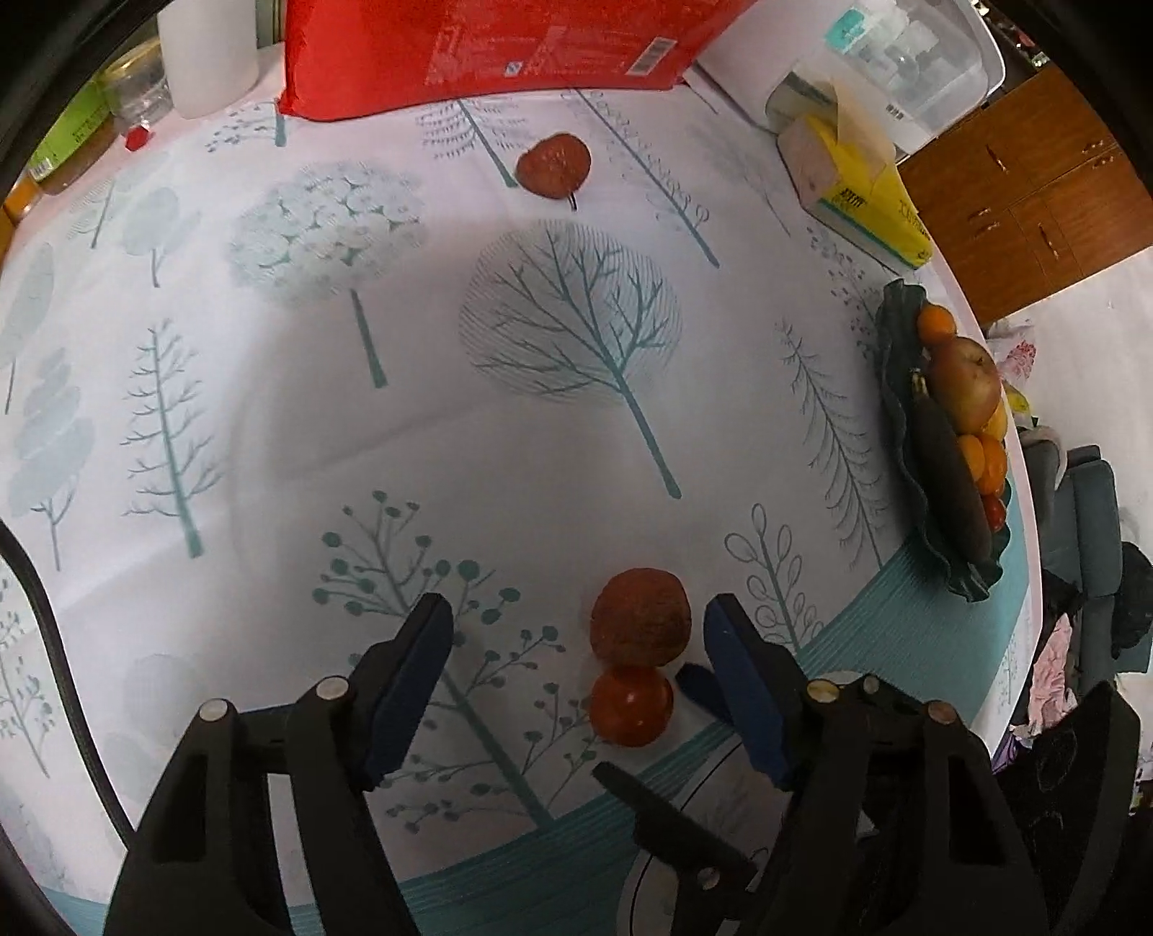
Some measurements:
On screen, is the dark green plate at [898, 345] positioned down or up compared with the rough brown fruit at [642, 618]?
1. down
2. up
2
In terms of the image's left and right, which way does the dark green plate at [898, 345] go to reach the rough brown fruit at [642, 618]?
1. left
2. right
1
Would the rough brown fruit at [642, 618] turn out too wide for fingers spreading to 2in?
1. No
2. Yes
1
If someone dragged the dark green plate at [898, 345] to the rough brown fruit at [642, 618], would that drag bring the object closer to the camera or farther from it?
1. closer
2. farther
1
